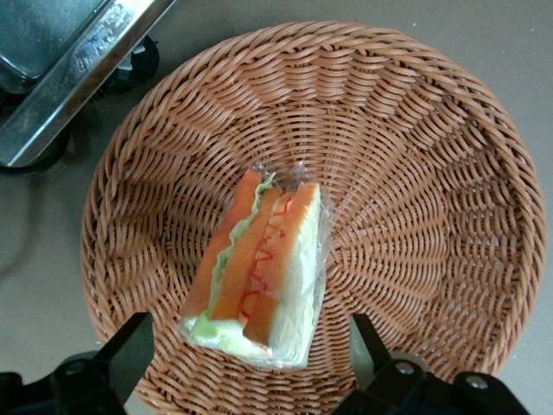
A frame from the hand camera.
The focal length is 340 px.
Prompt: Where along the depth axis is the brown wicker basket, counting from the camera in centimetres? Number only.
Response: 25.0

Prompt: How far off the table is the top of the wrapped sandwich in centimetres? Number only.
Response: 13.5

